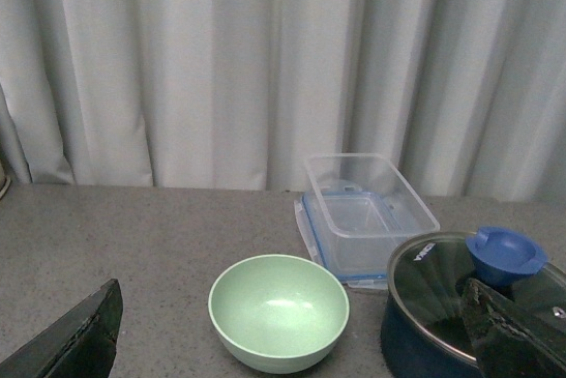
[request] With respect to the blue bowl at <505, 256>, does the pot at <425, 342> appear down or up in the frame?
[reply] down
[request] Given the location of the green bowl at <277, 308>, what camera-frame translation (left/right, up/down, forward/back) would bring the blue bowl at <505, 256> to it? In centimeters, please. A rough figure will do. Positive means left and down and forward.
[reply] [18, 7, 11]
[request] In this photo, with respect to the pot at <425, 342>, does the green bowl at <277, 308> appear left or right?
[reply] left
